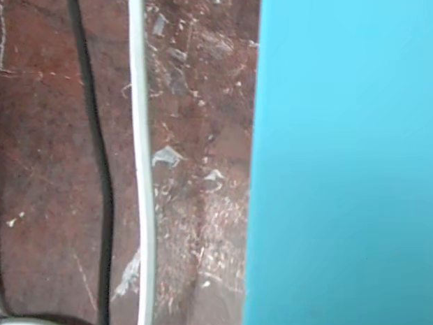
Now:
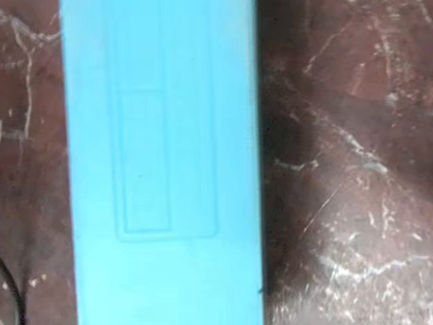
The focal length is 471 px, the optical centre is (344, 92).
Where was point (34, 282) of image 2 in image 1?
[12, 222]
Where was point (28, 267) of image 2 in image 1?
[3, 207]
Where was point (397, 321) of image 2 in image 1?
hidden
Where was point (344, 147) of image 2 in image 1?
hidden
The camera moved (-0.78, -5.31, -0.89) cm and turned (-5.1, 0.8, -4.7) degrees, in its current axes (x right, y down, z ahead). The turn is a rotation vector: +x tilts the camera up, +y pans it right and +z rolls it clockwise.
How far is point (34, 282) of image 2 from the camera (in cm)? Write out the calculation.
In image 1: (12, 222)
Lens distortion: small, but non-square pixels can throw off triangulation
Estimated depth: about 19.5 cm
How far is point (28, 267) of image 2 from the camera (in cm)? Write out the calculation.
In image 1: (3, 207)
Lens distortion: small, but non-square pixels can throw off triangulation
Estimated depth: about 19.6 cm
